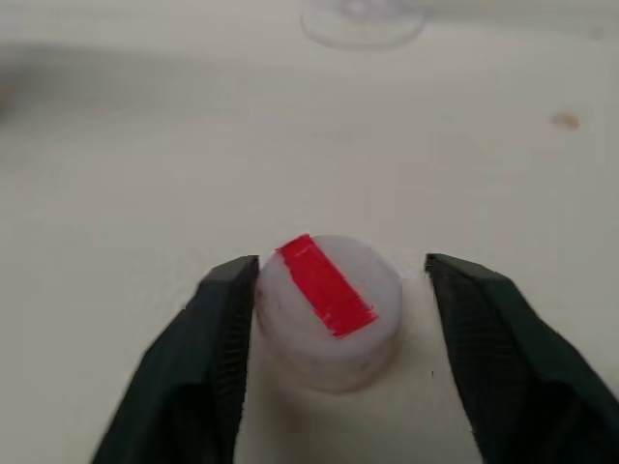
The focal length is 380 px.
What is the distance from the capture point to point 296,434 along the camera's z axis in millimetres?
90

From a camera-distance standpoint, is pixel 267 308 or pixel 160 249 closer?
pixel 267 308

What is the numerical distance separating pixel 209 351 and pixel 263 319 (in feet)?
0.12

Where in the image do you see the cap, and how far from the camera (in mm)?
[329,304], 88 mm

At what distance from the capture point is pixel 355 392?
94mm

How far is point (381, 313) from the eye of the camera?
0.09 meters

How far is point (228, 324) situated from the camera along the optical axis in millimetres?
71

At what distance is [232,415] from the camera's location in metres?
0.07

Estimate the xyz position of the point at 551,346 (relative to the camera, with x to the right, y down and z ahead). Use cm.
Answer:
(4.2, 1.9, 6.4)

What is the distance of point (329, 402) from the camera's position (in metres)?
0.09

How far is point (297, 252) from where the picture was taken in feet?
0.32

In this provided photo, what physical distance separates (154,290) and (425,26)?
0.664 ft

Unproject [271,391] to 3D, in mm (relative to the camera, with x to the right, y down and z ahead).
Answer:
(-8, 40, 96)

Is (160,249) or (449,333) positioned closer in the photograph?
(449,333)

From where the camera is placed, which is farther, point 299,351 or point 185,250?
point 185,250

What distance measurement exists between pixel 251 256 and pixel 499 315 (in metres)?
0.06

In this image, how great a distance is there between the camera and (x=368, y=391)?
0.311 feet
